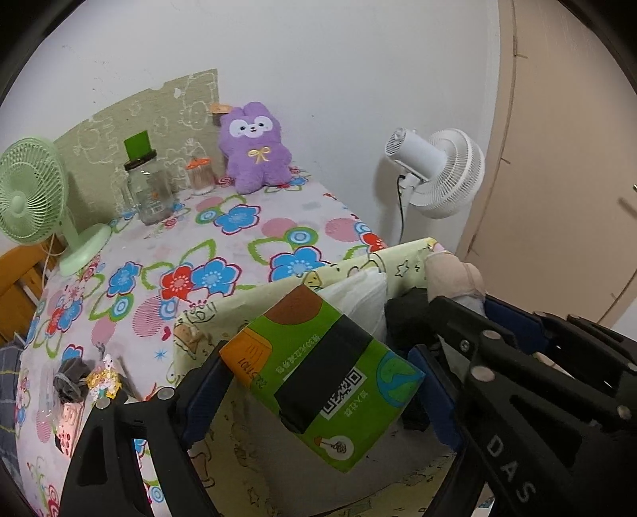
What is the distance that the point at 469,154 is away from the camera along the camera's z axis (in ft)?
1.58

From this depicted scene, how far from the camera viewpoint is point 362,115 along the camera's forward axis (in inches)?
22.92

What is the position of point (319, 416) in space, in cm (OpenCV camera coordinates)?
(-0.1, 5.0, 7.9)

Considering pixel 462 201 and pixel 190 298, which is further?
pixel 462 201

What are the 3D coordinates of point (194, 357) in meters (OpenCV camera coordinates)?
(-0.073, 0.046, 0.123)

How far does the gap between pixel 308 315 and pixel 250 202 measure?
15.05 inches

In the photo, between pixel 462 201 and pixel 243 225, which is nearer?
pixel 243 225

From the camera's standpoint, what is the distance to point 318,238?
0.34 meters

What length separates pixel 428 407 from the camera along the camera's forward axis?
0.08 meters

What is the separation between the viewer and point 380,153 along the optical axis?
0.69m

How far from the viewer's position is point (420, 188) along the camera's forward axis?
2.071ft

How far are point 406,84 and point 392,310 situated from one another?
745 millimetres

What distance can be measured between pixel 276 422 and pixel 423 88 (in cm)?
90.6

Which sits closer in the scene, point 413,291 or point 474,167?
point 413,291

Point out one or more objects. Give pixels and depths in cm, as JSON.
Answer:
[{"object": "yellow bin", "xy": [402, 259], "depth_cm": 17.6}, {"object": "green tissue pack", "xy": [327, 374], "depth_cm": 9.0}]

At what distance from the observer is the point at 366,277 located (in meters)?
0.16

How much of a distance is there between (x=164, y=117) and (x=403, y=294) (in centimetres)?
59.6

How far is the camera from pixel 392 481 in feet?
0.43
